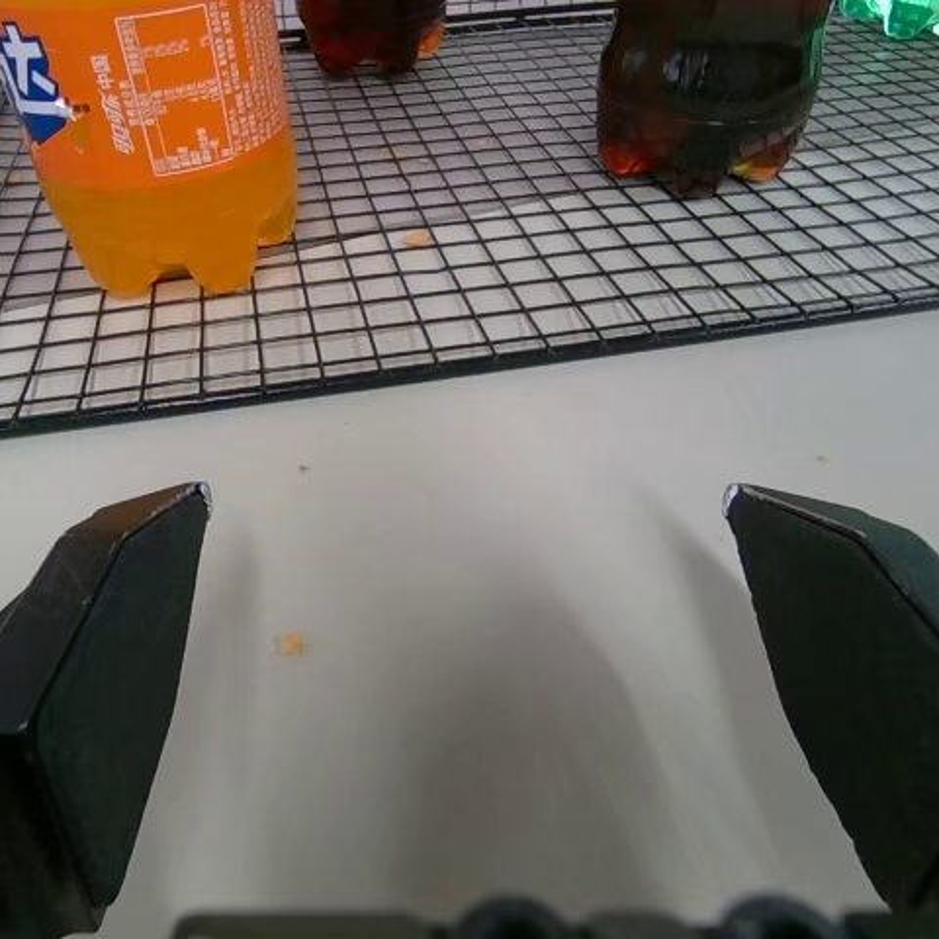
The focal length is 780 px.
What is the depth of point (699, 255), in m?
0.20
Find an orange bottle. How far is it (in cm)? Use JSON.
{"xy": [147, 102], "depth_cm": 15.2}
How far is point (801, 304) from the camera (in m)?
0.18
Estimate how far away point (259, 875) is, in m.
0.10
